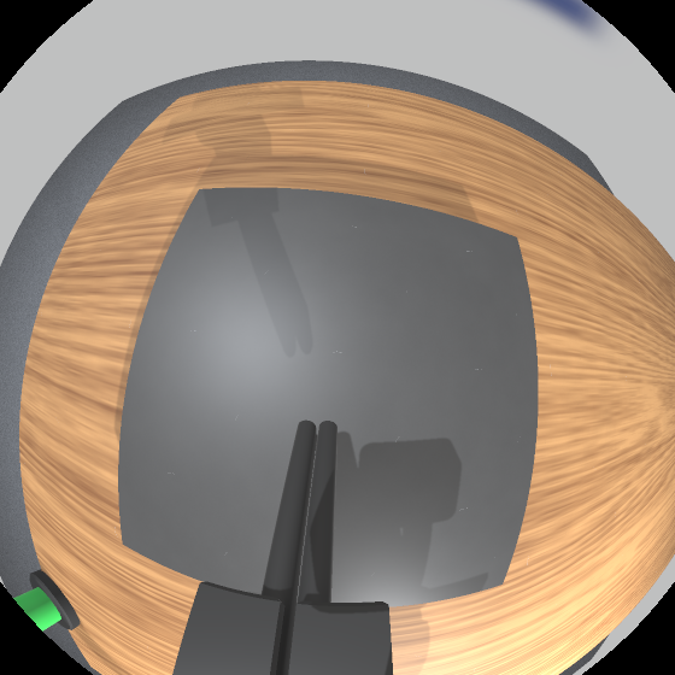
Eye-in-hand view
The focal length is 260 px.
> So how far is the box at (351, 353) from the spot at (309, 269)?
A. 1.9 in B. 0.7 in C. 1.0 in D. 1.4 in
A
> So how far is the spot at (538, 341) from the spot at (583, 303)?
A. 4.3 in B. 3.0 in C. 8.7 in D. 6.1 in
A
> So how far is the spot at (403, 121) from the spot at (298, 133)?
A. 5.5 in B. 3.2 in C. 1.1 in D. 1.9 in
A
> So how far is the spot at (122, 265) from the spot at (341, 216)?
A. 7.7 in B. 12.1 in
A
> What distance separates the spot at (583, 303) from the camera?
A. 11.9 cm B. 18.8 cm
B
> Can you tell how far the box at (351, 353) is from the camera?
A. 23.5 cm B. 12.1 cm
B
